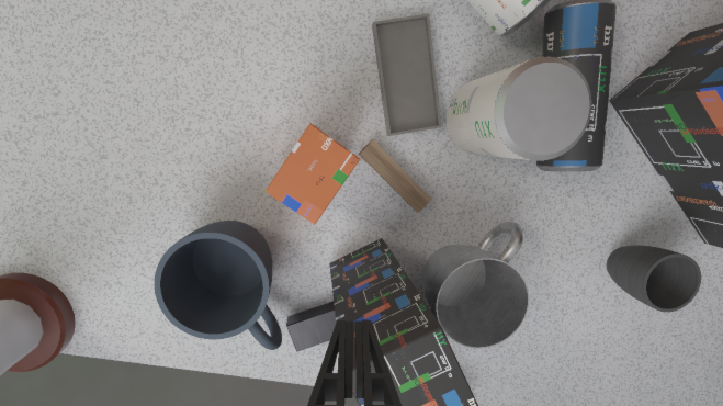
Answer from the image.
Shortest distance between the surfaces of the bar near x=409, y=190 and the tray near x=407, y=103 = 1.2 cm
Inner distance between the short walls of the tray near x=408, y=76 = 9.0 cm
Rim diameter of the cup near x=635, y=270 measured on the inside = 4.7 cm
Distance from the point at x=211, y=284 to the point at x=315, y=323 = 10.3 cm
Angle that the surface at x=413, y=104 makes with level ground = 0 deg
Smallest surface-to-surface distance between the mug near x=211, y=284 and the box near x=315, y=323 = 0.8 cm
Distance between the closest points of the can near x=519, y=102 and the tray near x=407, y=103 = 0.6 cm
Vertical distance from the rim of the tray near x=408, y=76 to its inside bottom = 0.8 cm
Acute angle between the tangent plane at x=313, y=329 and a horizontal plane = 0 deg
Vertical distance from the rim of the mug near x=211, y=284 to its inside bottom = 7.4 cm
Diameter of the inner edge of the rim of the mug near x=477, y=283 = 7.5 cm
